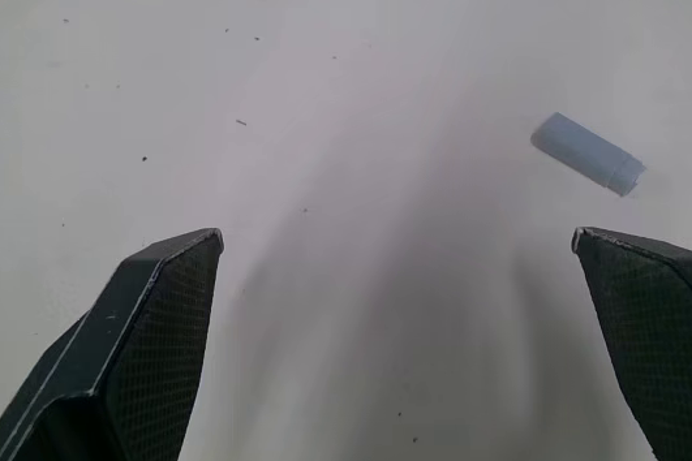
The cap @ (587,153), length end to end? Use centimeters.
3.2 centimetres
